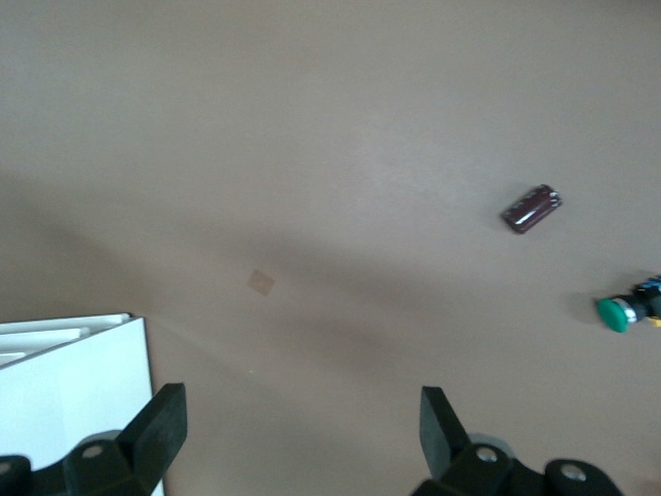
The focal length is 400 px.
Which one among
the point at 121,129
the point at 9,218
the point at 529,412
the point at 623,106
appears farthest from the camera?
the point at 9,218

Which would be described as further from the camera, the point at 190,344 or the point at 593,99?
the point at 190,344

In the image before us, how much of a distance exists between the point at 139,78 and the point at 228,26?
129 mm

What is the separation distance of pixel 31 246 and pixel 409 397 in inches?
21.13

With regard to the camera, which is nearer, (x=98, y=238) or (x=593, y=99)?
(x=593, y=99)

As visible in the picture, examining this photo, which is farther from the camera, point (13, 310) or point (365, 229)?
point (13, 310)

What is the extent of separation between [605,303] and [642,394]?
118 millimetres

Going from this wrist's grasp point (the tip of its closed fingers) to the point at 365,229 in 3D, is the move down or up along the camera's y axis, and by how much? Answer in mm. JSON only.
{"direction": "up", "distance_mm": 83}

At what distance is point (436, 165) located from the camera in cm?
45.0

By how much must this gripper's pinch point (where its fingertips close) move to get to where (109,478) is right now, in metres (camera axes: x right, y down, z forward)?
(-0.043, -0.004, -0.068)

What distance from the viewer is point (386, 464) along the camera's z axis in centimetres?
49.2

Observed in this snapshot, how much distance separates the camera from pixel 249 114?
477 millimetres

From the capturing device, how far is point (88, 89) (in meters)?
0.505

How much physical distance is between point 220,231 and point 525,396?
0.411 m

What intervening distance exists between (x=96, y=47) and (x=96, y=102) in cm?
6.8

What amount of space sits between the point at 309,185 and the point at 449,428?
38.3cm

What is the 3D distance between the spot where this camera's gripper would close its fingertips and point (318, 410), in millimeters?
363

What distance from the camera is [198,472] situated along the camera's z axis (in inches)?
20.92

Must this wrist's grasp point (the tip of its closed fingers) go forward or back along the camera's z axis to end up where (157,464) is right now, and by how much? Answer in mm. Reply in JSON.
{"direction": "back", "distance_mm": 38}

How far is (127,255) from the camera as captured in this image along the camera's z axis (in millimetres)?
517

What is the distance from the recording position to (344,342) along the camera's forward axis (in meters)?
0.485

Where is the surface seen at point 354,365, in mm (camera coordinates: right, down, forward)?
(26, 140, 486)

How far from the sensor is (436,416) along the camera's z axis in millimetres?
124

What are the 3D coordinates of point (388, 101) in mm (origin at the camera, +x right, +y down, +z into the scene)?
(63, -168, 452)

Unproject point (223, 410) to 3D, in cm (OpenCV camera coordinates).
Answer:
(-14.2, 20.9, 51.7)

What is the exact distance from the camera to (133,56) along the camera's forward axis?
19.35 inches

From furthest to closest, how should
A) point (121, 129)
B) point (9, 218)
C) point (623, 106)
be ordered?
point (9, 218)
point (121, 129)
point (623, 106)
